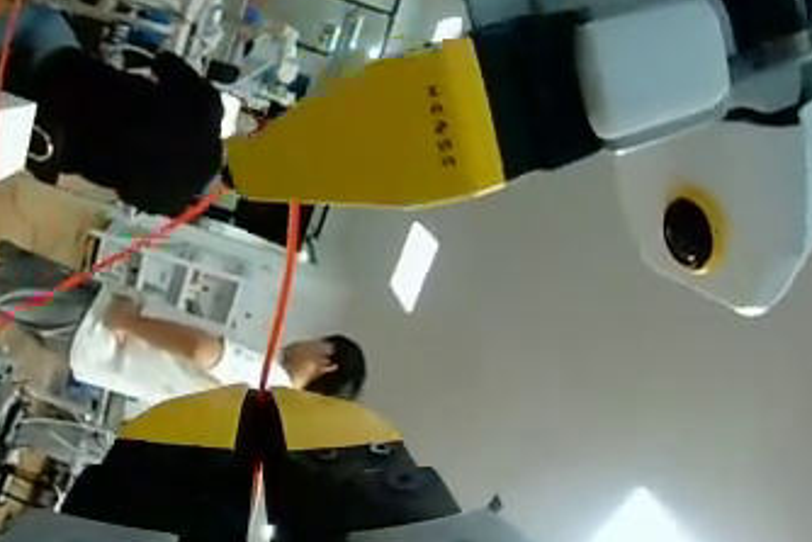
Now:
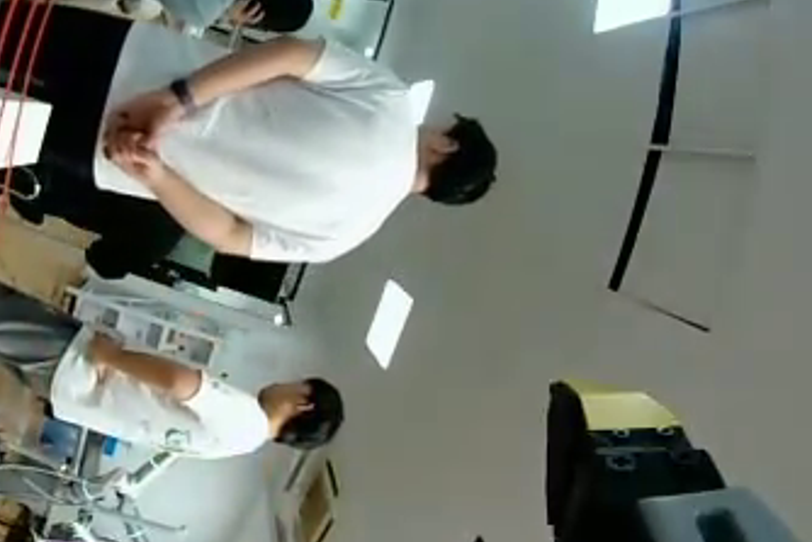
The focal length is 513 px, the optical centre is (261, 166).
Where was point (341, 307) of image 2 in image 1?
[365, 247]
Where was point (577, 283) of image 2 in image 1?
[607, 241]
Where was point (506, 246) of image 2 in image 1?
[535, 196]
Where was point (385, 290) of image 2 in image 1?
[410, 232]
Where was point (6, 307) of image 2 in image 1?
[21, 271]
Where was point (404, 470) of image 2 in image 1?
[426, 419]
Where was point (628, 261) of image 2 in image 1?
hidden
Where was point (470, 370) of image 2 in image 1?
[495, 322]
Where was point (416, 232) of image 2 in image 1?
hidden
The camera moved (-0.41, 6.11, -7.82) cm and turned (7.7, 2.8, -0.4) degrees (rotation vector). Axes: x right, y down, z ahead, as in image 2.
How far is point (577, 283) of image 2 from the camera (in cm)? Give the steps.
Match in image 1: (607, 241)
Lens distortion: too large to triangulate
Depth ≈ 189.0 cm
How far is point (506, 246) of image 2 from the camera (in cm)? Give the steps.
Match in image 1: (535, 196)
Lens distortion: too large to triangulate
Depth ≈ 257.5 cm
